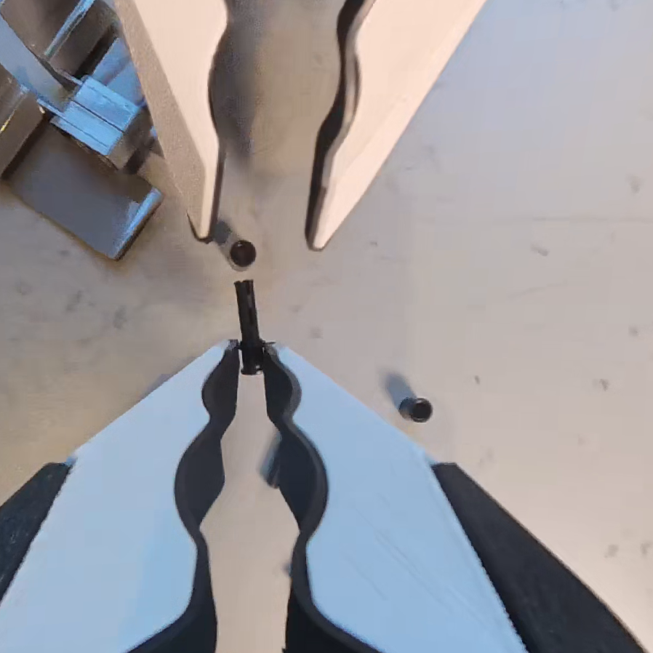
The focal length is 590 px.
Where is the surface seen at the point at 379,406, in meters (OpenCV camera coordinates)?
(0.015, 0.026, 0.182)

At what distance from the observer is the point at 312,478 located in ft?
0.315

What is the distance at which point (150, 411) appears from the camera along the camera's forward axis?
0.339ft

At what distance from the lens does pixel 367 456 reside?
9.6 cm

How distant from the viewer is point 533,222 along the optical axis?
198 mm

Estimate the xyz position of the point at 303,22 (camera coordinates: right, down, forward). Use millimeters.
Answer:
(-8, -86, 186)

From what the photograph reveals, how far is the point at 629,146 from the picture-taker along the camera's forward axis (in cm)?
20.8

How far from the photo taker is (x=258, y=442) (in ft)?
0.563

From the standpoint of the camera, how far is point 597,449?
0.647 feet

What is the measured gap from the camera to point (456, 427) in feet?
0.612

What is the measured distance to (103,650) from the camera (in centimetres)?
5.9
